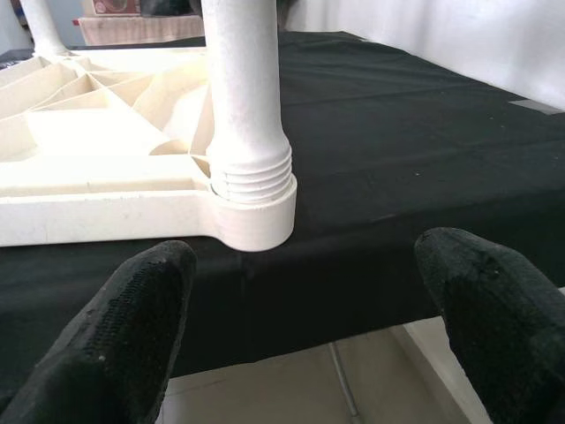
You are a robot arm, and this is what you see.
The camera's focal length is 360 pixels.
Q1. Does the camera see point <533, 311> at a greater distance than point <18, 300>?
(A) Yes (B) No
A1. B

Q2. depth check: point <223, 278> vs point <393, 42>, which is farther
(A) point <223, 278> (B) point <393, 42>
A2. B

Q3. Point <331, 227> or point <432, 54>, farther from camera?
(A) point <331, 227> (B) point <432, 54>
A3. B

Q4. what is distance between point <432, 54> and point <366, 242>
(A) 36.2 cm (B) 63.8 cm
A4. B

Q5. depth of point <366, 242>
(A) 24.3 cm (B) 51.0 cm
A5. A

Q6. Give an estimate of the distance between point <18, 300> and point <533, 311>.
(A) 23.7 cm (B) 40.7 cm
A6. A

